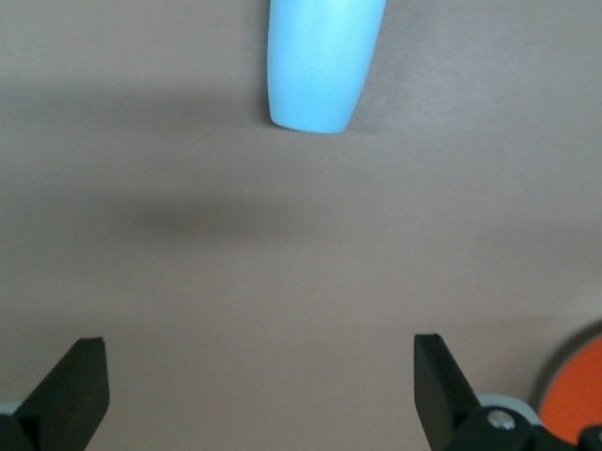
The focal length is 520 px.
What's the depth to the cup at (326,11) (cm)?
31.5
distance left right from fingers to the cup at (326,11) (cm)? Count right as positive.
+3.1
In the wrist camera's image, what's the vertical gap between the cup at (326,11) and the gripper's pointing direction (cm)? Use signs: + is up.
+12.8
